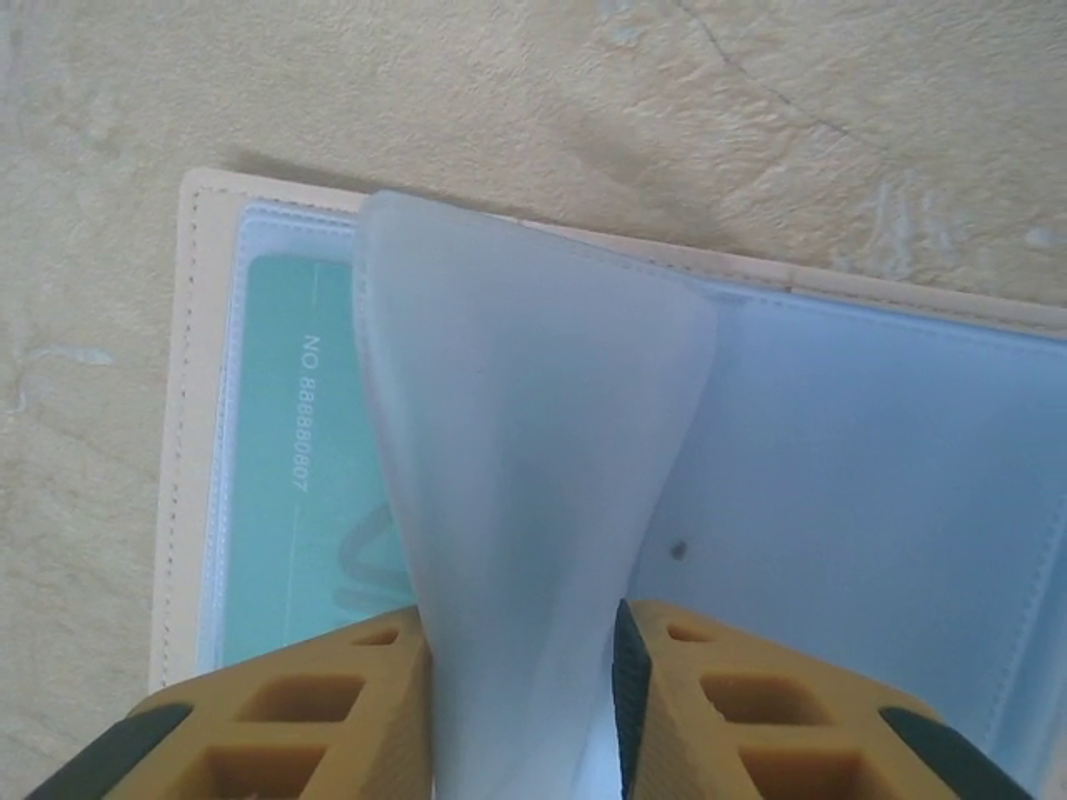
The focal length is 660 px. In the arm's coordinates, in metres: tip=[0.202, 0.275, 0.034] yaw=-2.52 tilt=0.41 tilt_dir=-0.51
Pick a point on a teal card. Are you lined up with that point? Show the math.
Teal card: at (284, 500)
Spot straight below the gripper: (538, 623)
Gap right in the picture ≈ -0.051 m
Gap up in the picture ≈ 0.012 m
Picture right, in the arm's axes = (cos(yaw), sin(yaw)) = (cos(-2.52), sin(-2.52)) = (-0.813, -0.582)
Picture up, in the arm's axes = (-sin(yaw), cos(yaw)) = (0.582, -0.813)
Move = gap right · picture right + gap up · picture up = -0.051 · (-0.813, -0.582) + 0.012 · (0.582, -0.813) = (0.048, 0.020) m
Target = tip + move = (0.202, 0.275) + (0.048, 0.020) = (0.250, 0.295) m
Distance to move = √(0.048² + 0.020²) = 0.052 m
Lined up (within 0.02 m)? 0.052 ≥ 0.02, so no
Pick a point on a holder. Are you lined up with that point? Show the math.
Holder: at (934, 500)
Spot straight below the gripper: (538, 623)
Gap right in the picture ≈ 0.057 m
Gap up in the picture ≈ 0.017 m
Picture right, in the arm's axes = (cos(yaw), sin(yaw)) = (cos(-2.52), sin(-2.52)) = (-0.813, -0.582)
Picture up, in the arm's axes = (-sin(yaw), cos(yaw)) = (0.582, -0.813)
Move = gap right · picture right + gap up · picture up = 0.057 · (-0.813, -0.582) + 0.017 · (0.582, -0.813) = (-0.036, -0.047) m
Target = tip + move = (0.202, 0.275) + (-0.036, -0.047) = (0.166, 0.228) m
Distance to move = √((-0.036)² + (-0.047)²) = 0.059 m
Lined up (within 0.02 m)? 0.059 ≥ 0.02, so no
